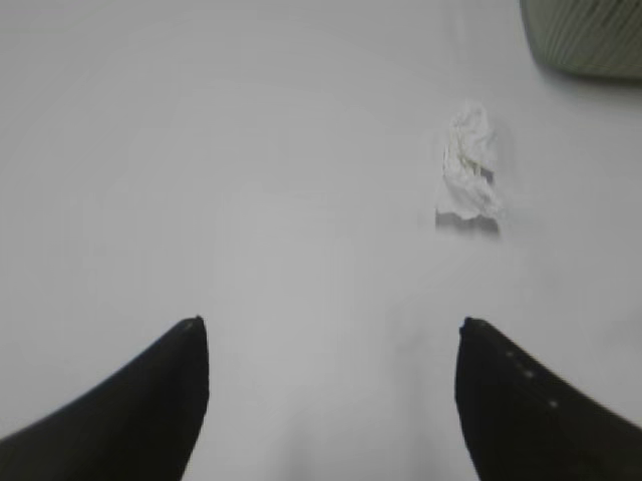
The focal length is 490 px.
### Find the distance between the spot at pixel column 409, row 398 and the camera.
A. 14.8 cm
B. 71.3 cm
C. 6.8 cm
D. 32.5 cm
D

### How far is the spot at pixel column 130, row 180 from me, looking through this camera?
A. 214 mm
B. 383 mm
B

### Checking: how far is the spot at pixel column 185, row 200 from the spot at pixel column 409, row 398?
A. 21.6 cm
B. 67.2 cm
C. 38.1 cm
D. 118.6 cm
A

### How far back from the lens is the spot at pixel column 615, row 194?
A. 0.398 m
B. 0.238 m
A

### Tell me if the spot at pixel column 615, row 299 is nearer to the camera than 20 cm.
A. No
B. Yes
A

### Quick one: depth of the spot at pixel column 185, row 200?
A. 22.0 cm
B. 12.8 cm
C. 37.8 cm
C

